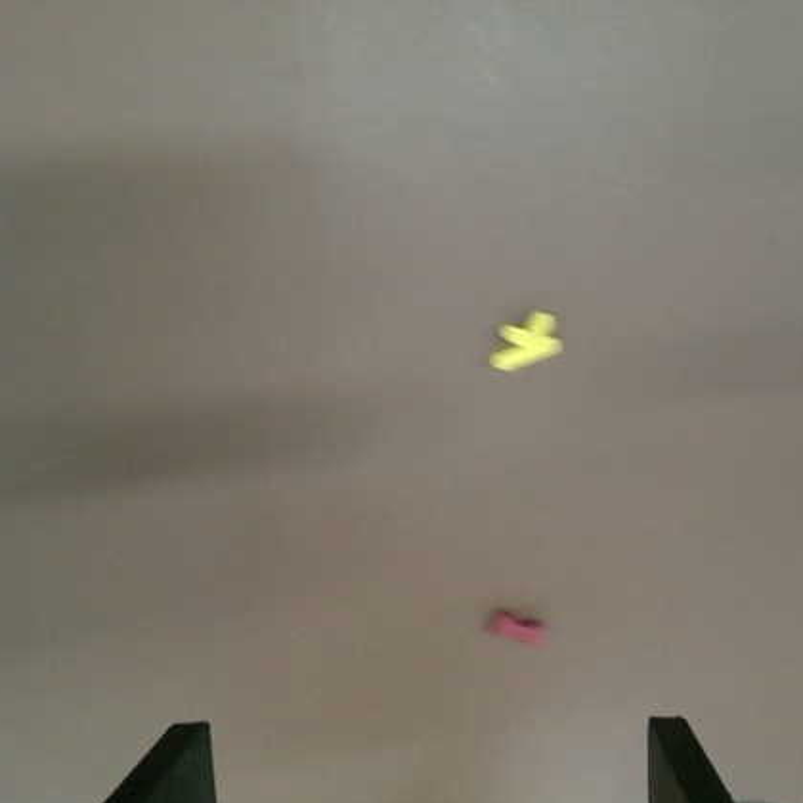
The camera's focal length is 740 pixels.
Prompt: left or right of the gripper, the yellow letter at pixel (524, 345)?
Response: right

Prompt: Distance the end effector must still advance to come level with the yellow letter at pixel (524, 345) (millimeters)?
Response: 227

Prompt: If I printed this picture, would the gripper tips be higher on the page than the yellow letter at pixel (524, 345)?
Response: no

